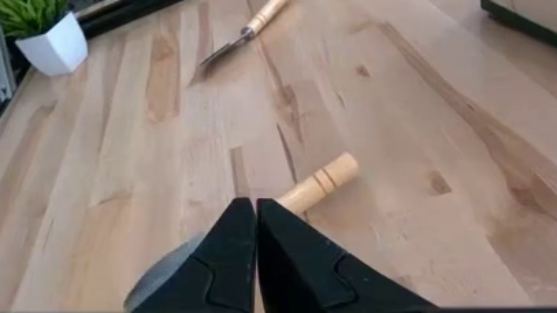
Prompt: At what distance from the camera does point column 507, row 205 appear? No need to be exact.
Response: ~26 centimeters

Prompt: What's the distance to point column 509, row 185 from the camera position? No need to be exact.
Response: ~27 centimeters

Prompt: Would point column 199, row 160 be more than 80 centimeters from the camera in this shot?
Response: no

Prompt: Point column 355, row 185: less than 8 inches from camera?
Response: no

